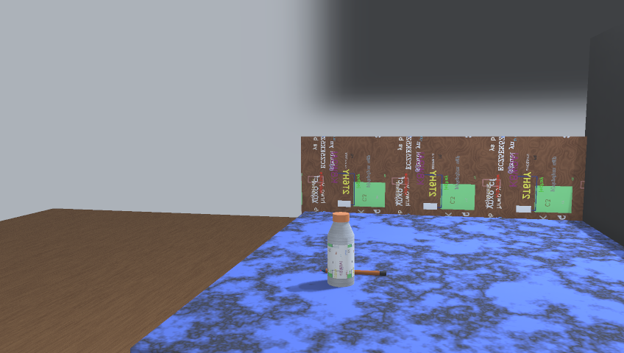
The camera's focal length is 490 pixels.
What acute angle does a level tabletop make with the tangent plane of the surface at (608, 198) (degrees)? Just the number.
90
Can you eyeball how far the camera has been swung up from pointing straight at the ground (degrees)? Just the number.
83
